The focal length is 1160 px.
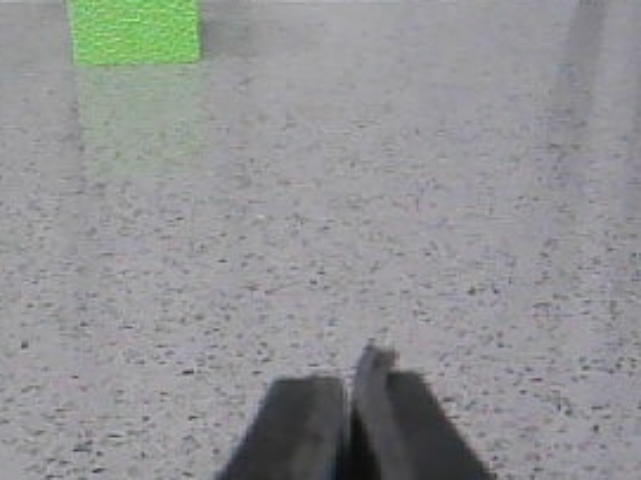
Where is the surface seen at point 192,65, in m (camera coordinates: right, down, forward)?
(-0.063, -0.086, 0.568)

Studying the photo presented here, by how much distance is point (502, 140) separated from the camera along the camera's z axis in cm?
46.2

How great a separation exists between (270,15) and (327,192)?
0.27m

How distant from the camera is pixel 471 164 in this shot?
438 mm

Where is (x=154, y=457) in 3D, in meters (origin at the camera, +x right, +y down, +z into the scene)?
(-0.038, 0.050, 0.274)

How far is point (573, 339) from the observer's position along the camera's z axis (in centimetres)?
31.8

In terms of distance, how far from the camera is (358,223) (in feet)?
1.28

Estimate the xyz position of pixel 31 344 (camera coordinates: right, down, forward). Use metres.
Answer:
(-0.079, 0.028, 0.323)

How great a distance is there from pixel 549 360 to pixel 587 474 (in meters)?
0.05

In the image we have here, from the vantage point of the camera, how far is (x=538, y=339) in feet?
1.04

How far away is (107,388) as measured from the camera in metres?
0.30

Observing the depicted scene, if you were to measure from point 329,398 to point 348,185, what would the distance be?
12.23 inches

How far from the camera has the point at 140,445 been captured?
0.912 ft

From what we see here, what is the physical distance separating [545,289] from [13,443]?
0.514 ft

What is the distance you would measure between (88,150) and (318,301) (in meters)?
0.16

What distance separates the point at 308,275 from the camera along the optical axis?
356mm

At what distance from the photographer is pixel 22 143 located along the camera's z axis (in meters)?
0.47
